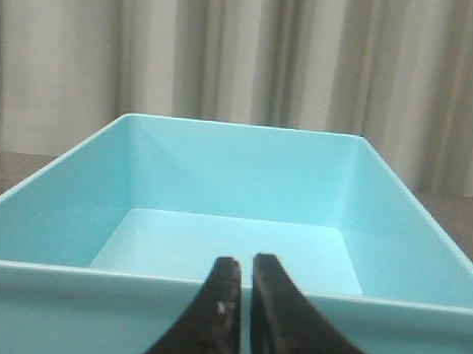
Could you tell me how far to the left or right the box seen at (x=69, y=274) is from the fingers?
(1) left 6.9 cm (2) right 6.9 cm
1
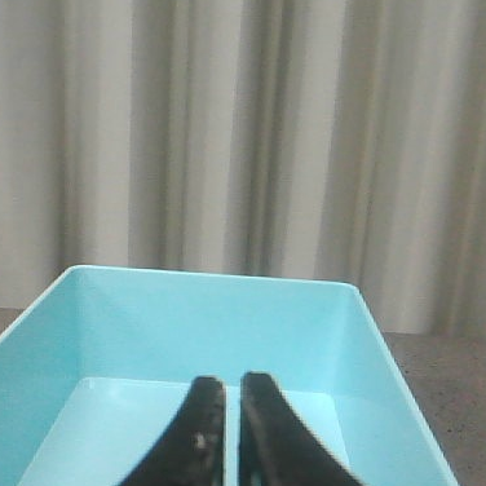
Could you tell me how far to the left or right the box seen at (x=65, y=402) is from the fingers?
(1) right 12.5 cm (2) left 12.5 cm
2
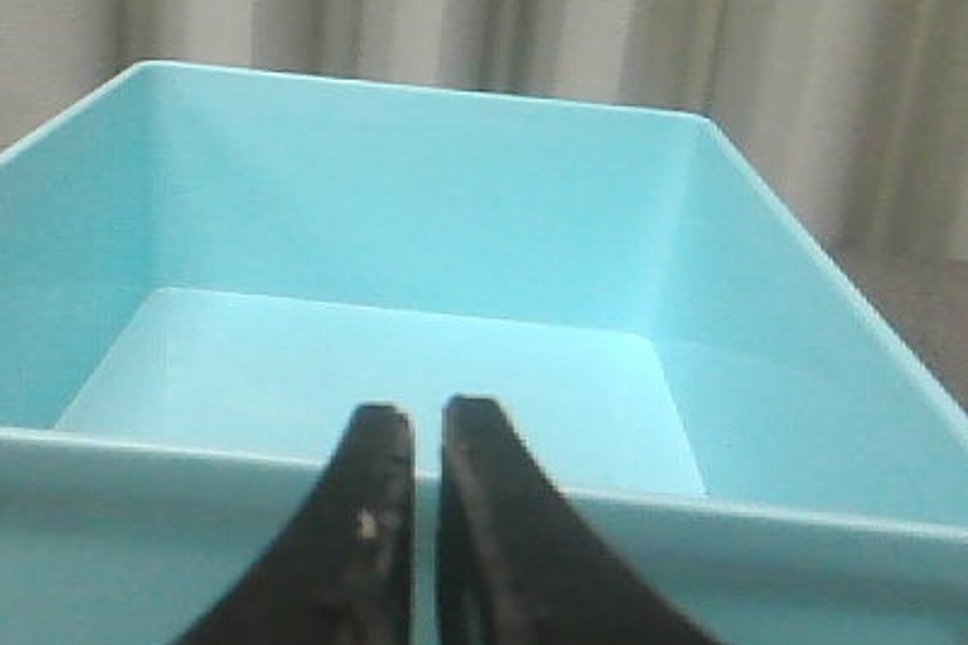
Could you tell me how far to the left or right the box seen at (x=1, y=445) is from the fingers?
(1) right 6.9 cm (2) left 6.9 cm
2
